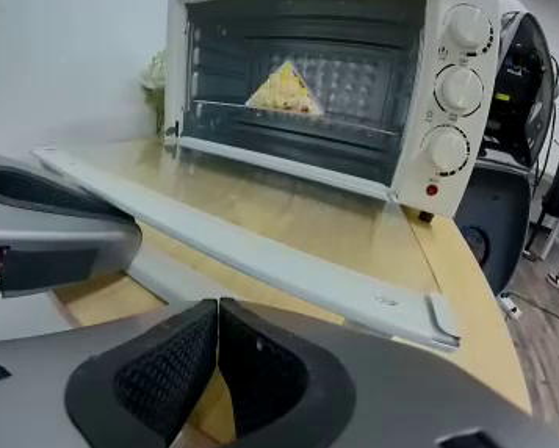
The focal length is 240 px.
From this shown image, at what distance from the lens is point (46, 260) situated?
6.0 centimetres

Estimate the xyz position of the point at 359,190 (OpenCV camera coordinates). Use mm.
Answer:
(94, -38, 281)

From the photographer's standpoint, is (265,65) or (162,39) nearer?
(265,65)

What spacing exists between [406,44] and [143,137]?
53.5cm

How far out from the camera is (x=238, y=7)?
243 mm

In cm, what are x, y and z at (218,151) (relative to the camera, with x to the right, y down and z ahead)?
(-8.6, -10.5, 32.3)

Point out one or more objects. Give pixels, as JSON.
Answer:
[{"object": "handle", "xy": [254, 256]}]

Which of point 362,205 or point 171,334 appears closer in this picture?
point 171,334

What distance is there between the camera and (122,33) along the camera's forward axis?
308mm

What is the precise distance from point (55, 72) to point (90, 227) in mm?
402

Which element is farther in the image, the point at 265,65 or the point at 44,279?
the point at 265,65

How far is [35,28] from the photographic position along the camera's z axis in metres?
0.157

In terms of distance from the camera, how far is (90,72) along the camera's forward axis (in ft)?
0.931

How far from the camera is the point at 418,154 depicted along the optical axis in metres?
0.242

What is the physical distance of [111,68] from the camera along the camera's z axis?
32.2 centimetres

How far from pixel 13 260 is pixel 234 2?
0.367m

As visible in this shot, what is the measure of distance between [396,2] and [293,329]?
31.9cm

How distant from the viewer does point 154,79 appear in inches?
15.53
